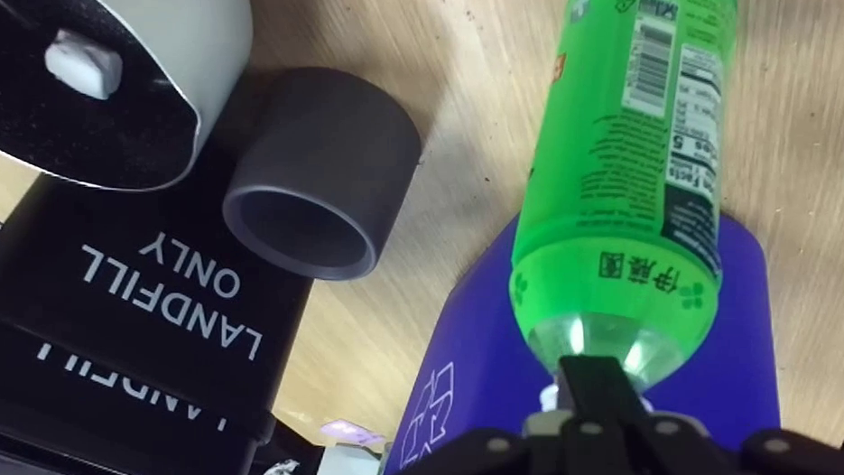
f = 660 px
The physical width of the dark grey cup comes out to 8.3 centimetres.
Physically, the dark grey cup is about 11.7 centimetres in length.
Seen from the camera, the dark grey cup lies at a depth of 33.1 centimetres.
